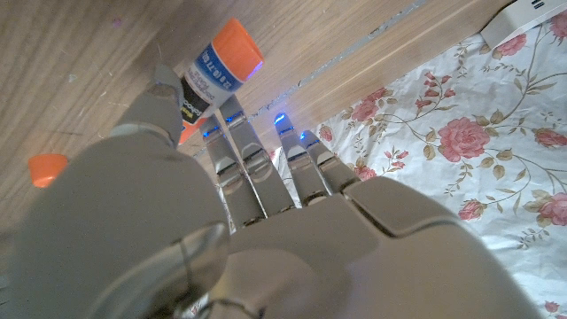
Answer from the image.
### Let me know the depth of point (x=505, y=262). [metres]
0.37 m

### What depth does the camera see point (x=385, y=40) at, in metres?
0.29 m

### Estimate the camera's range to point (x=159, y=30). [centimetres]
14 cm

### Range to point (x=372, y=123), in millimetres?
480 mm

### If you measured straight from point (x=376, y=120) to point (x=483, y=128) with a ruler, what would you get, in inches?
7 in

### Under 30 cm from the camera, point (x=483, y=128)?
no

